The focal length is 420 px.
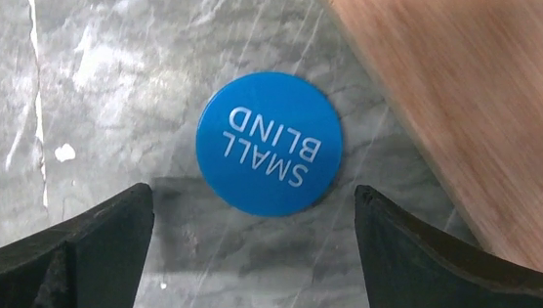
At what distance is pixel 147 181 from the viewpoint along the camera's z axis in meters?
0.15

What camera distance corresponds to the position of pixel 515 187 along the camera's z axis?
0.459ft

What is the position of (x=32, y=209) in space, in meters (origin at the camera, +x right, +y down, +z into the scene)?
(-0.088, 0.021, 0.156)

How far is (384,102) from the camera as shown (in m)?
0.15

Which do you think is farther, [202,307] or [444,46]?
[202,307]

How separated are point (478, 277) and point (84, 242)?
0.08 meters

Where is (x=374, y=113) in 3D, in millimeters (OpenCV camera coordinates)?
(36, -14, 149)

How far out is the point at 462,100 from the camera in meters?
0.14

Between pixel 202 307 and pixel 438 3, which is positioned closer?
pixel 438 3

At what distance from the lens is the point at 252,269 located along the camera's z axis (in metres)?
0.16

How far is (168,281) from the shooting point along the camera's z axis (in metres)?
0.16

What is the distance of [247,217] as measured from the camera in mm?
156

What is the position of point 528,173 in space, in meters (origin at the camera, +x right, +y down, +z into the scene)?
(0.085, 0.006, 0.139)

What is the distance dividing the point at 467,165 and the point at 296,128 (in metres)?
0.06

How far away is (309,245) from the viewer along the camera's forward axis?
158 mm

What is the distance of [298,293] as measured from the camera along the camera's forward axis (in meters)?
0.16

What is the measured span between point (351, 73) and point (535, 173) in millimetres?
69

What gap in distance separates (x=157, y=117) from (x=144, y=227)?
38 mm

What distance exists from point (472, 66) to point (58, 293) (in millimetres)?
129
